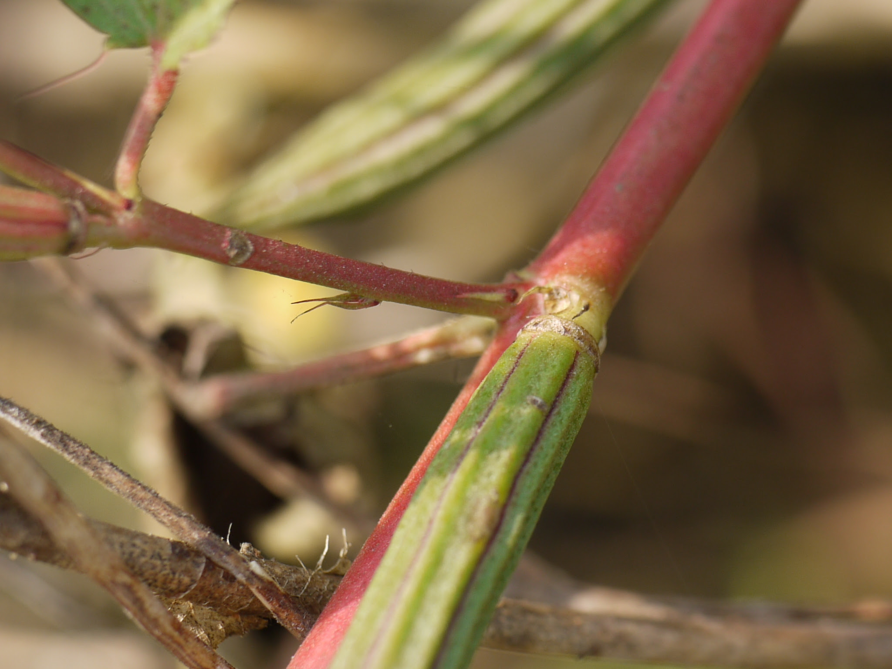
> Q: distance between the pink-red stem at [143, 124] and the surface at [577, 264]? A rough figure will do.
Somewhere around 1 in.
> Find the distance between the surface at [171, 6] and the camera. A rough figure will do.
The depth is 3 in.
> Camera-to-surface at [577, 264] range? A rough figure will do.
I'd say 3 in.
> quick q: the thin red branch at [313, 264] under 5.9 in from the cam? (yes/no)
Yes.
